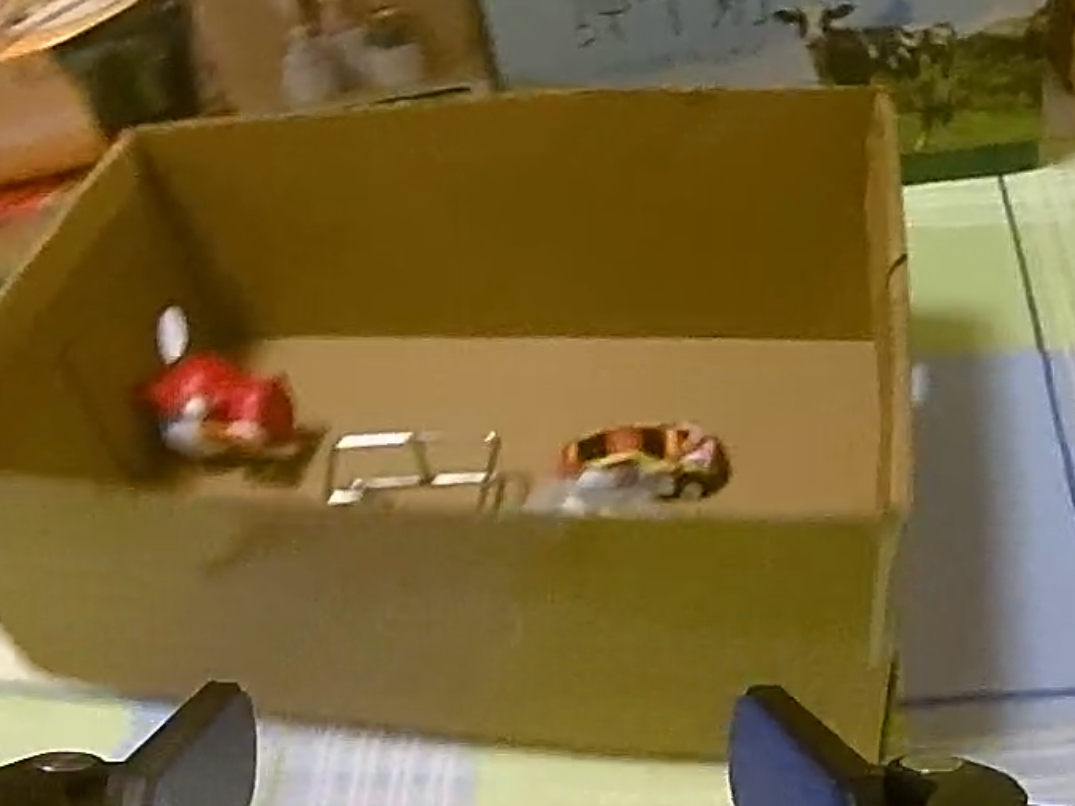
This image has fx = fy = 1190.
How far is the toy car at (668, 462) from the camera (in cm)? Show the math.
Real span ≈ 6.6 cm
Endpoints: (561, 462), (729, 462)
Span in pixels = 729 - 561 = 168 px
Distance = focal length * real span / span in pixels = 1190 * 6.6 / 168 = 46.8 cm
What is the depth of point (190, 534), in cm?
34.7
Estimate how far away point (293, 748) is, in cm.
42.2
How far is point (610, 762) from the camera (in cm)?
39.4
